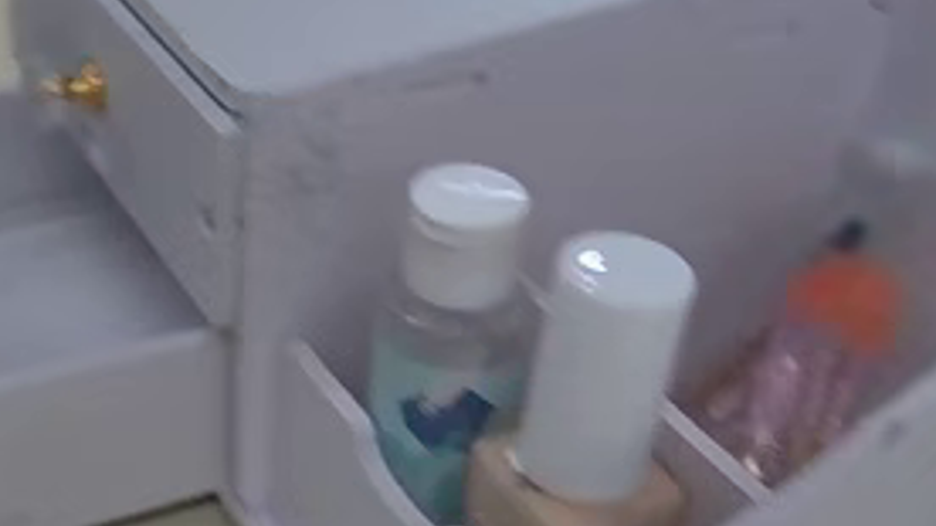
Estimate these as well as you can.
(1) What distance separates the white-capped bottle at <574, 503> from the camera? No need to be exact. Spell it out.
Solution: two hundred forty-one millimetres
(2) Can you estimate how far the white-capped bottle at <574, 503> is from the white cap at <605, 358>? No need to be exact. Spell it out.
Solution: thirty millimetres
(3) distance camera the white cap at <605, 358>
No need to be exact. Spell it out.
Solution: two hundred twenty-three millimetres
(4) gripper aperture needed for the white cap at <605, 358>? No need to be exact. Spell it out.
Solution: twenty-three millimetres
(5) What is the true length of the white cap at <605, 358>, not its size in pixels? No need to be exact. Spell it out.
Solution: forty-seven millimetres
